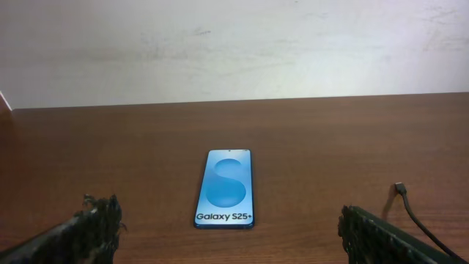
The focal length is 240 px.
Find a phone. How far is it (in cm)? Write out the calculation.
Location: (225, 206)
Opposite edges: (201, 189), (252, 189)
Size in the image = 252 - 201 = 51 px
Physical size ≈ 7.4 cm
Depth = focal length * physical size / size in the image = 240 * 7.4 / 51 = 34.8 cm
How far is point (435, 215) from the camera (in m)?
0.298
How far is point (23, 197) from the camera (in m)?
0.348
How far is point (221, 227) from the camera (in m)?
0.293
